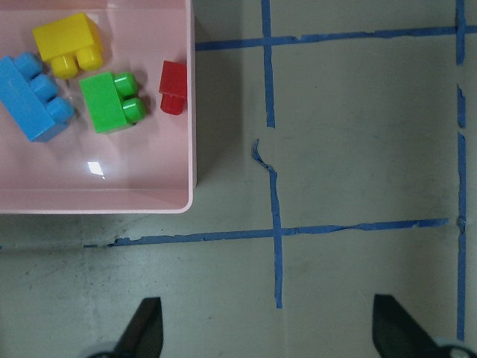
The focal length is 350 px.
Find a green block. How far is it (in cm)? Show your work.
Position in the image: (113, 107)
Edge pixels: (104, 72), (123, 127)
Span in the image = sqrt((123 - 104)**2 + (127 - 72)**2) = 58 px
Actual span ~ 6.4 cm
Distance from the camera = focal length * actual span / span in the image = 350 * 6.4 / 58 = 38.6 cm
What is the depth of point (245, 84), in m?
0.427
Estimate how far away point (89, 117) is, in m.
0.428
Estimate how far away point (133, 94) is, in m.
0.408
